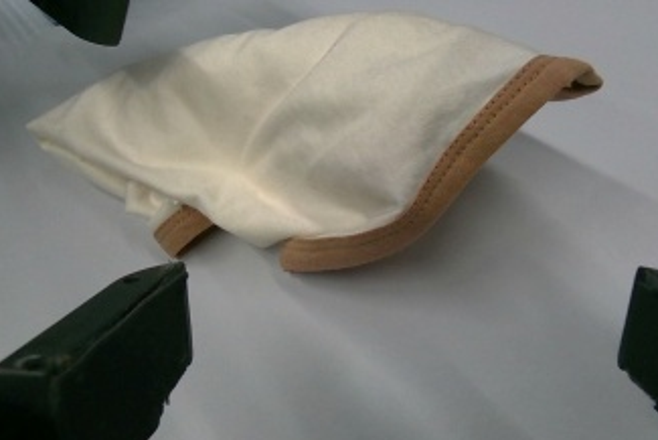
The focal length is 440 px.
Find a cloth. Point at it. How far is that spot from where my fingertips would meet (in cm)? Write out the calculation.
Where the fingertips would meet: at (394, 269), depth ≈ 11.2 cm
Cloth: at (306, 132), depth ≈ 14.4 cm
Ahead = object depth - fingertip depth = 14.4 - 11.2 = 3.2 cm
Right of the fingertips ≈ -2.6 cm
Down from the fingertips ≈ -4.3 cm
Straight-line distance = sqrt(ahead^2 + right^2 + down^2) = sqrt(3.2^2 + (-2.6)^2 + (-4.3)^2) = 6.0 cm
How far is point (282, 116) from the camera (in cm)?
14.9
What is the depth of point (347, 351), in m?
0.146
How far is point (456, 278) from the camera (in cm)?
15.8
